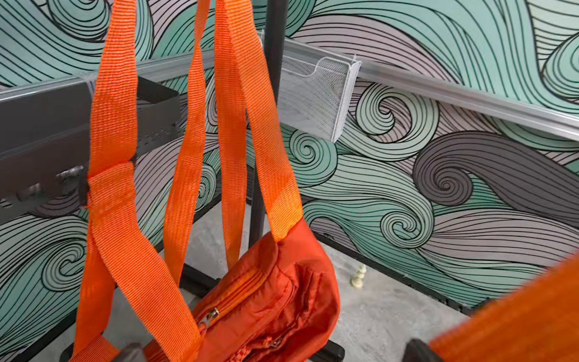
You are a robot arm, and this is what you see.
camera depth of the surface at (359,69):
59.2 centimeters
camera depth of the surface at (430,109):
59.0 centimeters
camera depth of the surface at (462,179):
62.0 centimeters
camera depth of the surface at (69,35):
40.1 centimeters
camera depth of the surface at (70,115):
39.8 centimeters
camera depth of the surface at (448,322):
63.7 centimeters
